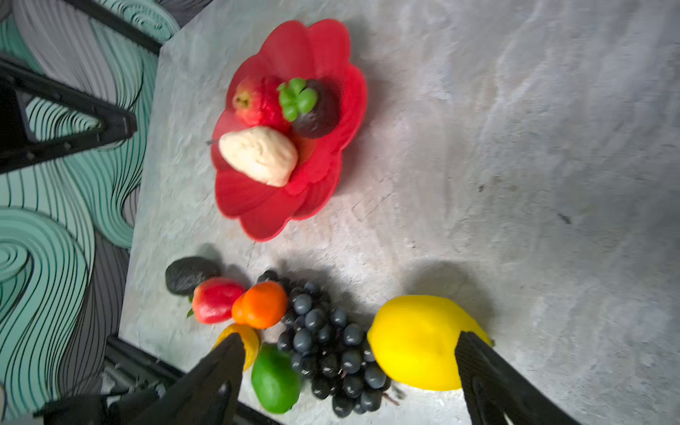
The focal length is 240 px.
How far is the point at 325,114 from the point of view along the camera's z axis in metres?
0.268

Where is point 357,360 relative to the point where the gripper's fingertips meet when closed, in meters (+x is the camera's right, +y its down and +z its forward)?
(0.008, 0.066, 0.103)

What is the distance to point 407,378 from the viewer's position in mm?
164

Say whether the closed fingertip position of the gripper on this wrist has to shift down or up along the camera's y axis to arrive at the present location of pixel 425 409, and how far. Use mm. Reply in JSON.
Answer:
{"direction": "down", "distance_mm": 112}

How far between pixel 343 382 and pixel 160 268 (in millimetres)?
477

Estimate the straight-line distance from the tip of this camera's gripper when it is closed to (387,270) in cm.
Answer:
15.2

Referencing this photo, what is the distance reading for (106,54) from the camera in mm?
606

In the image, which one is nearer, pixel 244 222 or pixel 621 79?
pixel 621 79

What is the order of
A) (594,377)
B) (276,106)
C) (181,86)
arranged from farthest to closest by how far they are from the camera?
1. (181,86)
2. (276,106)
3. (594,377)

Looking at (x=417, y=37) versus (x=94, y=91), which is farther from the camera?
(x=94, y=91)

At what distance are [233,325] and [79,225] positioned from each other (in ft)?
1.787

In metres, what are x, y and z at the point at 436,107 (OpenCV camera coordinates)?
(0.086, -0.095, 0.239)

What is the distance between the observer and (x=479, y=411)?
82 millimetres

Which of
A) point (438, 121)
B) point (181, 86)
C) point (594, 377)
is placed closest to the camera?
point (594, 377)

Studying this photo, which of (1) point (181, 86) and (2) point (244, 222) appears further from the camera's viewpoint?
(1) point (181, 86)

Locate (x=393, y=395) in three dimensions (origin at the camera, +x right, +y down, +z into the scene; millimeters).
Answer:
(40, 162, 222)

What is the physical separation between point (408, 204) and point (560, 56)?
16.4cm

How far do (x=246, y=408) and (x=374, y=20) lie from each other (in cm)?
49.5

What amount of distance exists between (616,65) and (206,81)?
609 mm

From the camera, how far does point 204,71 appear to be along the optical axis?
1.668ft

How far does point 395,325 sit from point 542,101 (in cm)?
20.4

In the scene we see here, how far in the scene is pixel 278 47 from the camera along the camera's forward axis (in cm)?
31.6

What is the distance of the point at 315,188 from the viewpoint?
0.293 meters

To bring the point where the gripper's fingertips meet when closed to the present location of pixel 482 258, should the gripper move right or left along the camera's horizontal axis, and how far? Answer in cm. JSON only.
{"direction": "right", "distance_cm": 11.2}

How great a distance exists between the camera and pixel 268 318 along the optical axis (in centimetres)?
23.5

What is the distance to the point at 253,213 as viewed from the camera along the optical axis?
0.306m

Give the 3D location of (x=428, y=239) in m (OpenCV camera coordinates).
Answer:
(0.073, 0.027, 0.225)
